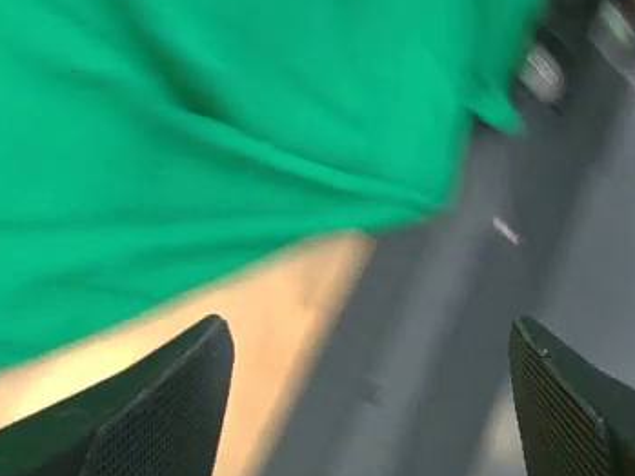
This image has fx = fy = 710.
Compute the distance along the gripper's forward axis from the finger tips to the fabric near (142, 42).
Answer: Counting only the direction the gripper points, the fabric near (142, 42) is ahead of the jaw tips by 17.7 centimetres.
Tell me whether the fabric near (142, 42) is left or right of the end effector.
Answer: The lateral correction needed for the fabric near (142, 42) is to the left.
